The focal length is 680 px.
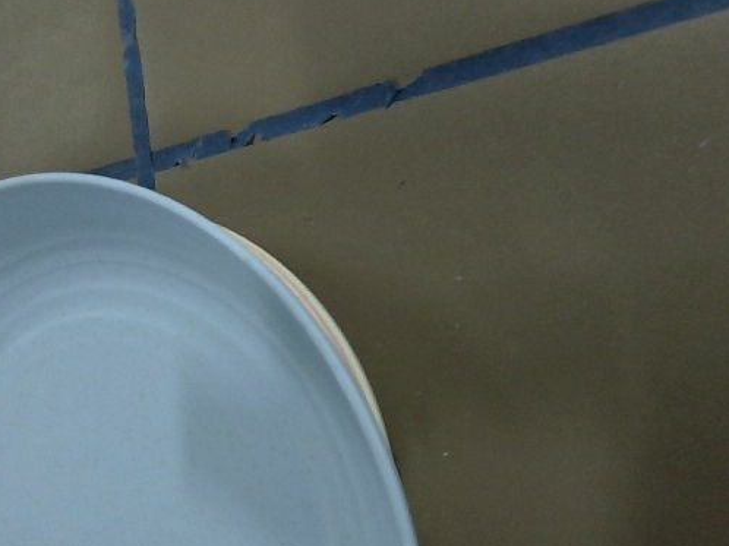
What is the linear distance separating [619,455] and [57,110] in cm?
30.0

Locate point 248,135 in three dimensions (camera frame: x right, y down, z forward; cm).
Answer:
(-5.0, -5.9, 29.1)

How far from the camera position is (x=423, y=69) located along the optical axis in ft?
0.86

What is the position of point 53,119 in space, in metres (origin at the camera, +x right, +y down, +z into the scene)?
(-0.156, -0.077, 0.339)

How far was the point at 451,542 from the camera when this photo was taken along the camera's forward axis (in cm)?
24.8

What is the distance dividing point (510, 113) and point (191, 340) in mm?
139

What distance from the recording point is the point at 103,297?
226mm

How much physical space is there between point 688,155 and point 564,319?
0.07 meters

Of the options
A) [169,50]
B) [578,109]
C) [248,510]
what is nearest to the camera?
[248,510]

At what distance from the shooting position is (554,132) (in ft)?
0.79

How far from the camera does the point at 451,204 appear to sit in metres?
0.25

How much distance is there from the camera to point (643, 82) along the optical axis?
0.23 metres

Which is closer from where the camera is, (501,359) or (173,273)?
(173,273)

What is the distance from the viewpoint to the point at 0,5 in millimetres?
359

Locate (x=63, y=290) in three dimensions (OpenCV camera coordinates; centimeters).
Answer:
(-10.0, 0.6, 22.4)

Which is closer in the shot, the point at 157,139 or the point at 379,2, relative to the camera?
the point at 379,2

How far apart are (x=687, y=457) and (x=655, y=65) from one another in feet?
0.43

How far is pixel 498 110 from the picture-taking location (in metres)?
0.25

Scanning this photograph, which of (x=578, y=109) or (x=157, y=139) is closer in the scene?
(x=578, y=109)

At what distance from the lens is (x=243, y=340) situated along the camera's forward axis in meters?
0.22

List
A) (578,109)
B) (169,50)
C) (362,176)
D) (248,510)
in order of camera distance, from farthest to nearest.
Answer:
(169,50) > (362,176) > (578,109) > (248,510)

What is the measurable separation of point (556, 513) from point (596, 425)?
0.112 feet

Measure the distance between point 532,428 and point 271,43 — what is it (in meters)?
0.19
